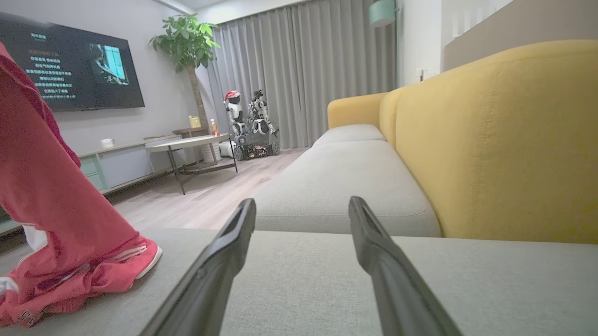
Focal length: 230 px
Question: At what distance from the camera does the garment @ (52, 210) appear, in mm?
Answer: roughly 288 mm

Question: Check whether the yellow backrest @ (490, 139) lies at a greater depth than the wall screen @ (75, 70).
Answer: no

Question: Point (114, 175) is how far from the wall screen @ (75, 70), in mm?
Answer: roughly 994 mm

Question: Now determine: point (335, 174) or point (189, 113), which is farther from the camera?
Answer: point (189, 113)

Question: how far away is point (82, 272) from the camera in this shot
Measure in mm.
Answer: roughly 322 mm

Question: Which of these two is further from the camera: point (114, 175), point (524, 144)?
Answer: point (114, 175)

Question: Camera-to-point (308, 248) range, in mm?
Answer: roughly 390 mm

